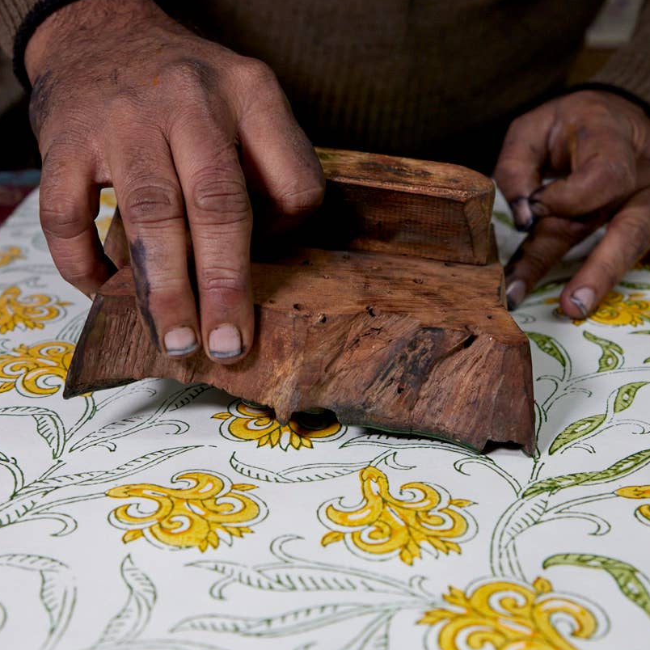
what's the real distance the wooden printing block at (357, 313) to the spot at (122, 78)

A string stretched from the wooden printing block at (357, 313) to the spot at (122, 78) would measure 13.9 centimetres.

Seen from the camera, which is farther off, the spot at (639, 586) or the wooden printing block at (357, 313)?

Of the spot at (639, 586) and the wooden printing block at (357, 313), the one farther from the camera is the wooden printing block at (357, 313).

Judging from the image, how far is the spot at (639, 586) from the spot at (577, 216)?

From the spot at (639, 586) to the spot at (577, 216) it is 28.9 centimetres.

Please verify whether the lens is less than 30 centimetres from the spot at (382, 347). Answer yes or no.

no

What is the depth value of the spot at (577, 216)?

The estimated depth of the spot at (577, 216) from the camera is 75.4 centimetres.

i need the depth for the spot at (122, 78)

The camera depth at the spot at (122, 78) is 58.8 centimetres.

